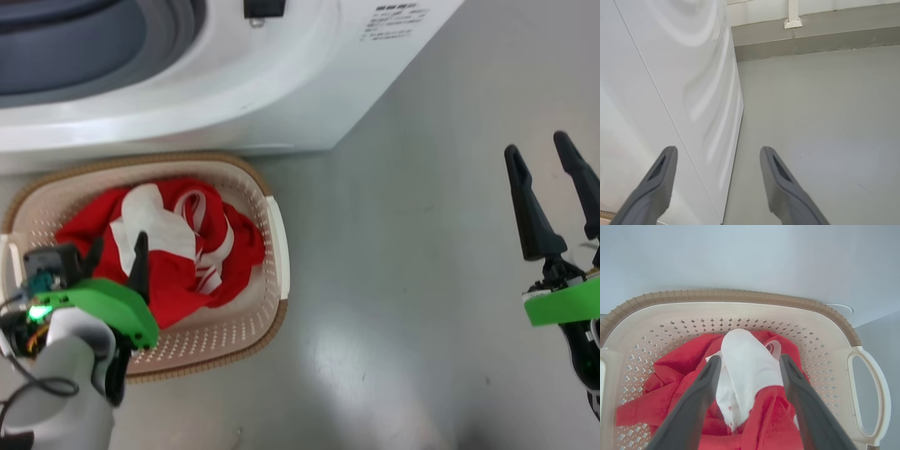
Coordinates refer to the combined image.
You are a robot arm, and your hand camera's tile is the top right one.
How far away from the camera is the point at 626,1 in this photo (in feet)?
0.567

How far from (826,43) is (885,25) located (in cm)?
22.2

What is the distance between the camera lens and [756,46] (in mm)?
1009

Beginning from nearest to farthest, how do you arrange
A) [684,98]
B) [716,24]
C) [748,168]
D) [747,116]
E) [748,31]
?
[684,98], [716,24], [748,168], [747,116], [748,31]

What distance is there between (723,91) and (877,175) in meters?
0.399

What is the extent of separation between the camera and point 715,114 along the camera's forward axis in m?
0.410

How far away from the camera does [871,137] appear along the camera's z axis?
0.606 m

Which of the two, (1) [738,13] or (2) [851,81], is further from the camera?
(1) [738,13]

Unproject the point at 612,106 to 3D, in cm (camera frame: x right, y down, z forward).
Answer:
(-11.3, -0.6, 15.7)

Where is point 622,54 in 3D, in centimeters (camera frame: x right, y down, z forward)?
(-10.5, -5.0, 16.4)

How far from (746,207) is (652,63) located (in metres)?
0.393

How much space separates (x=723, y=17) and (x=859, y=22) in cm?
73.3

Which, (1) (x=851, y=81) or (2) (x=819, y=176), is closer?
(2) (x=819, y=176)

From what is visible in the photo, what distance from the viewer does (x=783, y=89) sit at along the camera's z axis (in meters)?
0.831

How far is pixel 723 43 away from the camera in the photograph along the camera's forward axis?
1.650ft

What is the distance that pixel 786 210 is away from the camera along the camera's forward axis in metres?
0.077

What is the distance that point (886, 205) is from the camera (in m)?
0.458

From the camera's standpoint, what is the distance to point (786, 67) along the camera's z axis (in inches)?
37.61

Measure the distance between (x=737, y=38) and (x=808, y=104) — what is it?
1.765 ft

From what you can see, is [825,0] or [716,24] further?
[825,0]

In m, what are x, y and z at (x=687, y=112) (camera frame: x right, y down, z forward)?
(-0.086, 0.000, 0.283)

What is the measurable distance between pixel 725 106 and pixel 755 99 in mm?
313

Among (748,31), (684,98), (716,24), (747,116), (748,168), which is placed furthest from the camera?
(748,31)
